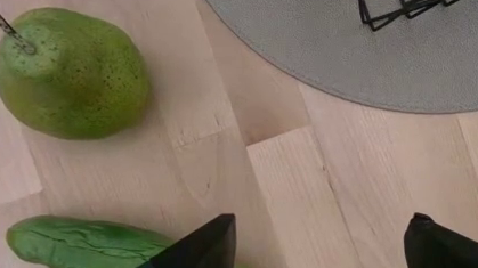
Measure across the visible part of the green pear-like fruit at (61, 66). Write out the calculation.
Actual size ≈ 6.7 cm
Edges: (53, 135), (68, 10)
Apparent size = √((68 - 53)² + (135 - 10)²) = 126 px
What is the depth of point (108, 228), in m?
0.219
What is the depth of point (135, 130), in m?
0.252
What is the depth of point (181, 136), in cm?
25.2
